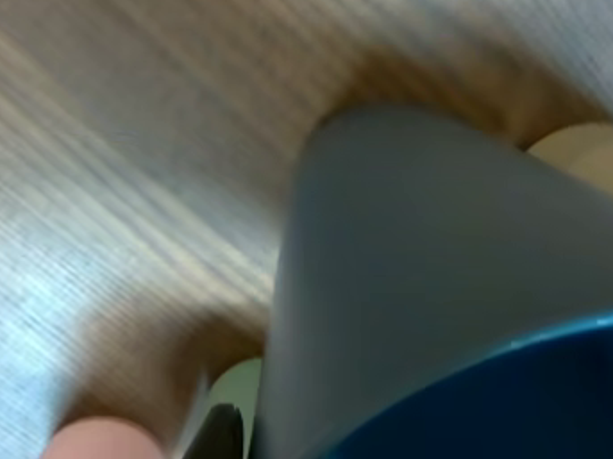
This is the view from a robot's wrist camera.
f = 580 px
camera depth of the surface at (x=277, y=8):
0.20 m
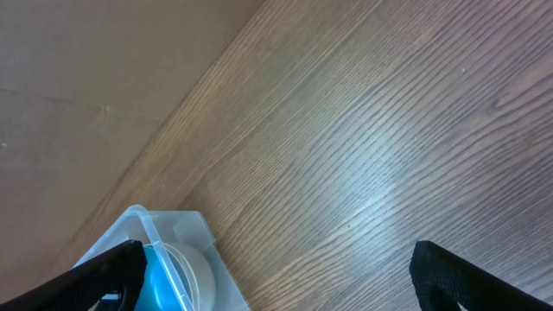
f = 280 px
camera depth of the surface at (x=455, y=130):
0.35 m
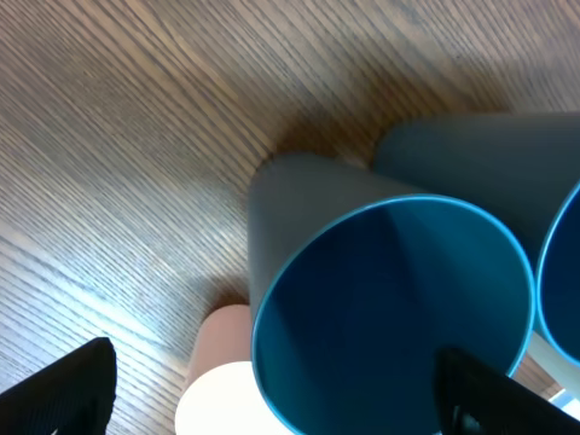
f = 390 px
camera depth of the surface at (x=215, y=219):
0.27 m
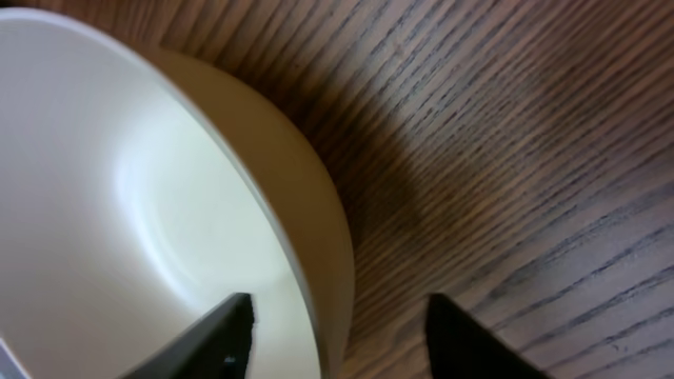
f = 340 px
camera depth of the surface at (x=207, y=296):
0.18 m
